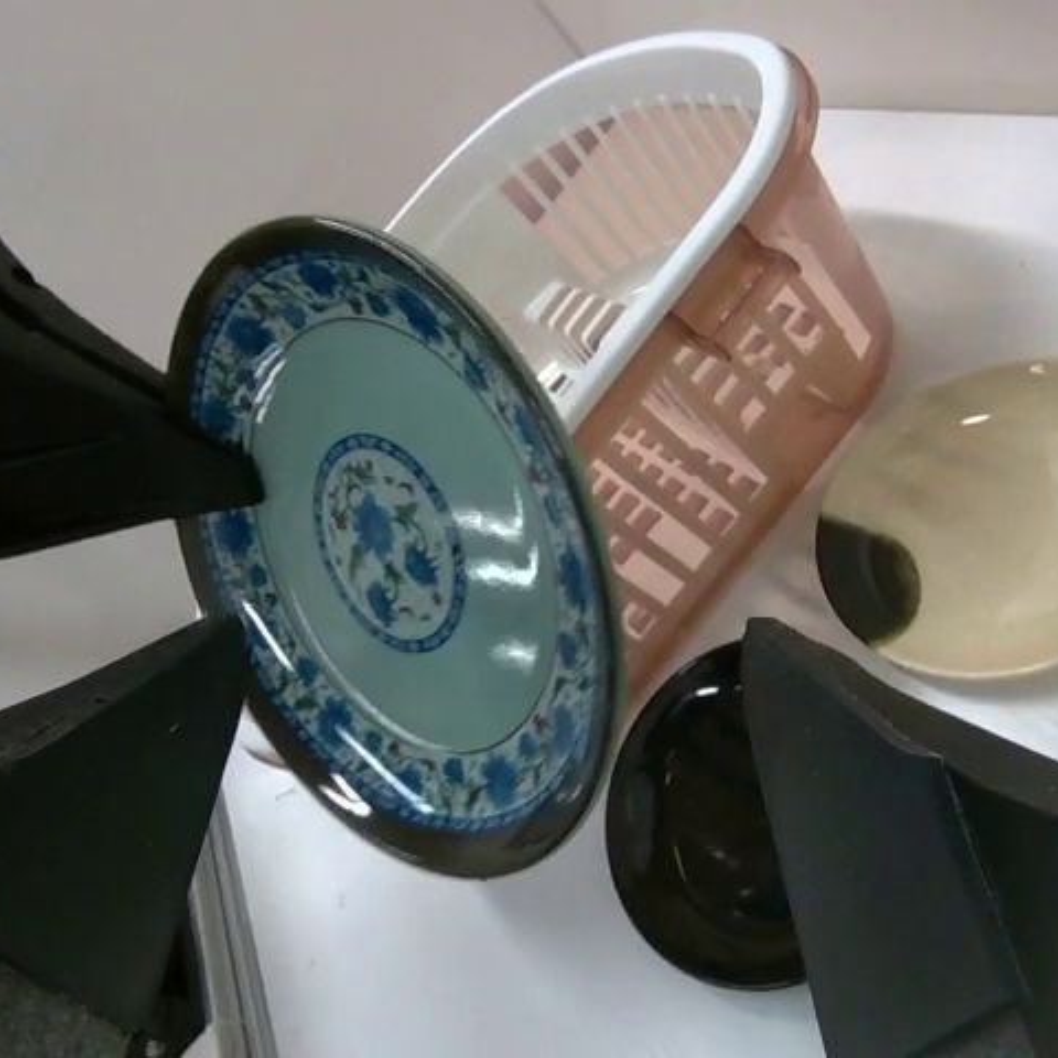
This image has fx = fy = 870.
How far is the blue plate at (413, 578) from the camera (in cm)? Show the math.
Real size ≈ 14.4 cm
Edge pixels: (249, 232), (542, 854)
Size in pixels = √((542 - 249)² + (854 - 232)²) = 688 px
Distance from the camera = focal length · real size / size in pixels = 870 · 14.4 / 688 = 18.2 cm
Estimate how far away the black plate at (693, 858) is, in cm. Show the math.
Real size ≈ 13.4 cm
Edge pixels: (661, 688), (720, 986)
Size in pixels = √((720 - 661)² + (986 - 688)²) = 304 px
Distance from the camera = focal length · real size / size in pixels = 870 · 13.4 / 304 = 38.3 cm
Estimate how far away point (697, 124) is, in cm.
46.4
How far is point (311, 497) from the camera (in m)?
0.219
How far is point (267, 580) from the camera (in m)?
0.241
